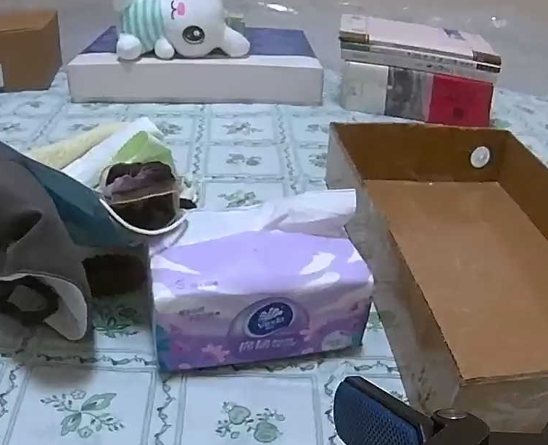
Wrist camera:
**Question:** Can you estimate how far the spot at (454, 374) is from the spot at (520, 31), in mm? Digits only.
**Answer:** 1561

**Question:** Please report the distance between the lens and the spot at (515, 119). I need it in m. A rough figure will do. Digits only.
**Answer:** 0.79

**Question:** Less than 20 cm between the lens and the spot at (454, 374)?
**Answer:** Nope.

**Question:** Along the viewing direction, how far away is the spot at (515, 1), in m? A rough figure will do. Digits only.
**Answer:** 1.51

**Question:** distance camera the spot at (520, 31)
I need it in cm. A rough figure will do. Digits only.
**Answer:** 150

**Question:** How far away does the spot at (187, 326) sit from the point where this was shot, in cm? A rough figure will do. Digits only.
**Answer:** 30

